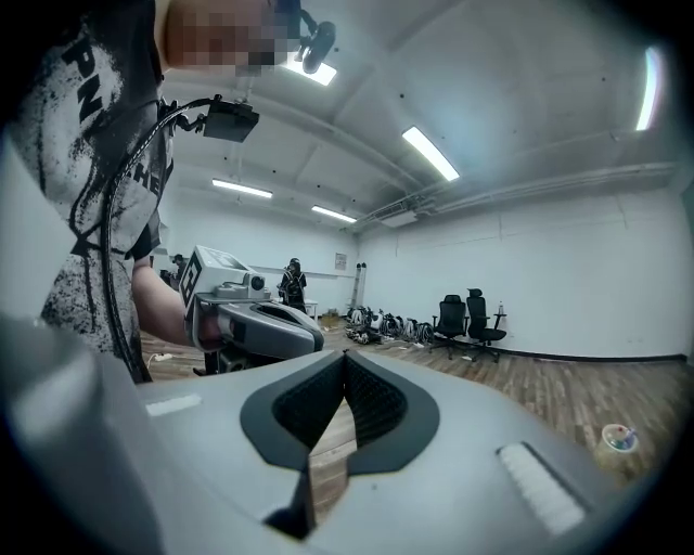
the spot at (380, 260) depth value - 5.13 m
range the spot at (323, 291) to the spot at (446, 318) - 3.71 m
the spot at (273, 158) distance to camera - 2.77 m
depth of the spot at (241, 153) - 2.41 m
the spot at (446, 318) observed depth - 2.95 m
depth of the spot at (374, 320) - 4.24 m
